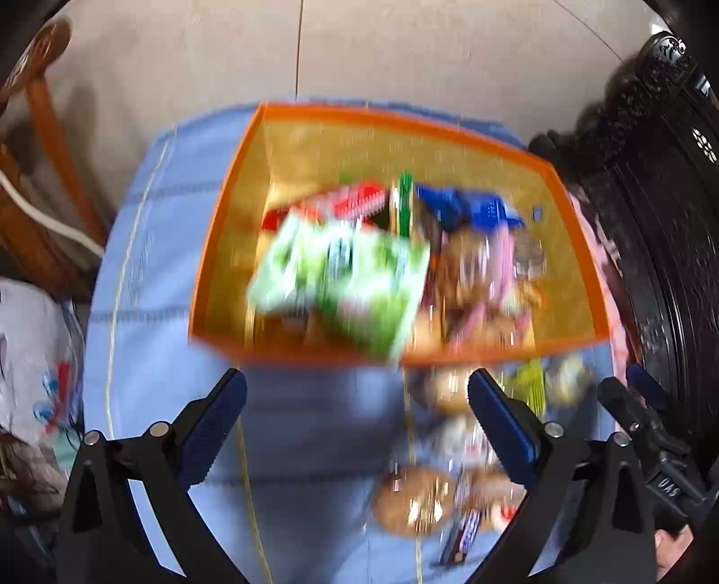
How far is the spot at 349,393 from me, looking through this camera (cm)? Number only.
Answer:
23.7
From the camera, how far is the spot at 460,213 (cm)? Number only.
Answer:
25.4
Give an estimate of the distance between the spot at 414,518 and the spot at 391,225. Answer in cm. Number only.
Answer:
26.1
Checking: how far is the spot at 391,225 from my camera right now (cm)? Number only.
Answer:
22.2
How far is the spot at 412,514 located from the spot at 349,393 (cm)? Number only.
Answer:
13.1
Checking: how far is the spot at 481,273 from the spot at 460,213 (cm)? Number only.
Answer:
8.5
